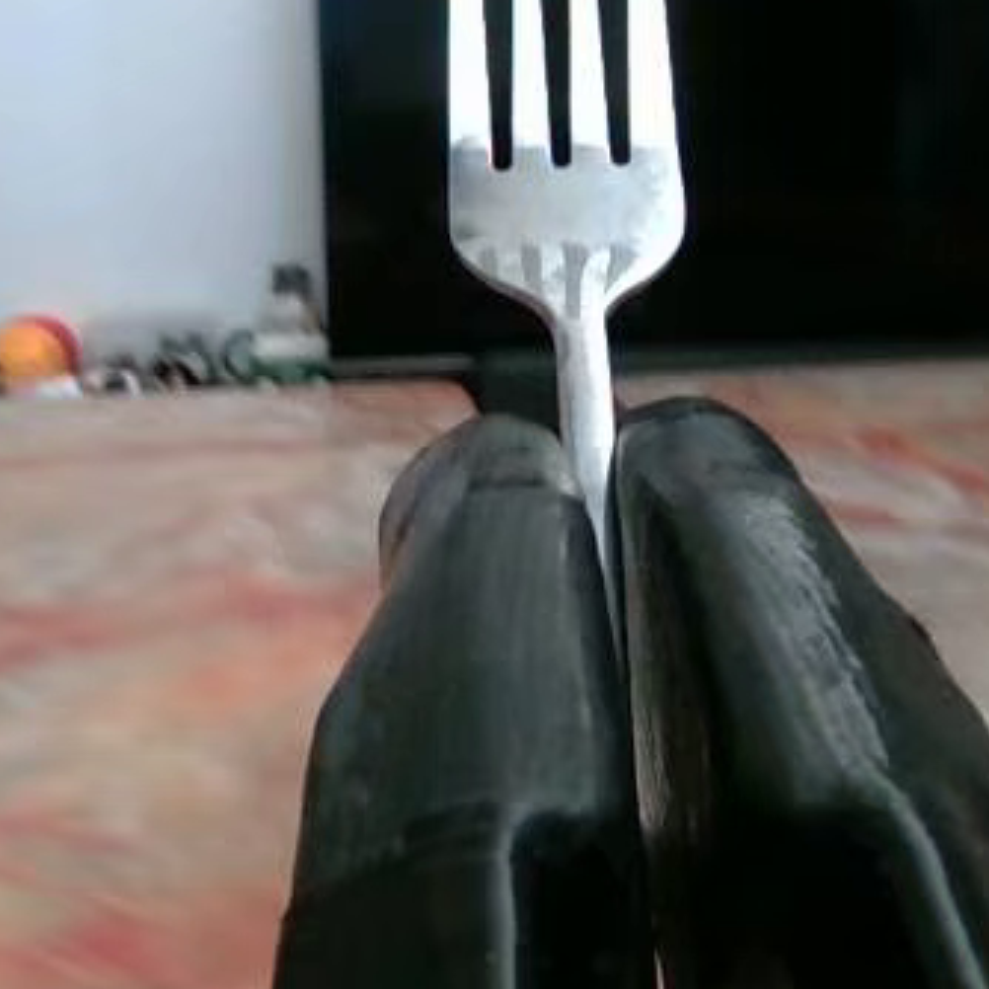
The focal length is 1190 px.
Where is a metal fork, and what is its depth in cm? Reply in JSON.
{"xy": [570, 235], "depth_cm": 11.4}
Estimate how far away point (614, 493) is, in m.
0.094
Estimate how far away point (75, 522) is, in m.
0.661
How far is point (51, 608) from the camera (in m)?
0.552
